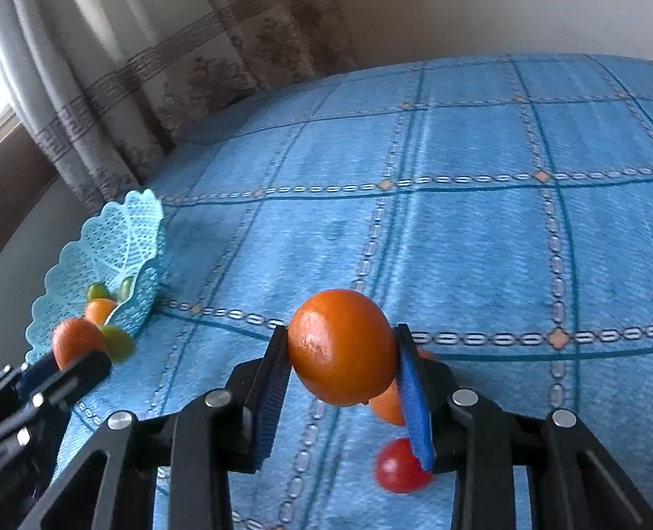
Seen from the camera, the point at column 269, row 470 lies at a depth of 16cm.
Of the point at column 146, row 396 and the point at column 192, row 284, the lower depth value goes to the point at column 146, row 396.
The distance of the point at column 571, row 200 from the point at column 444, row 430 is about 20cm.
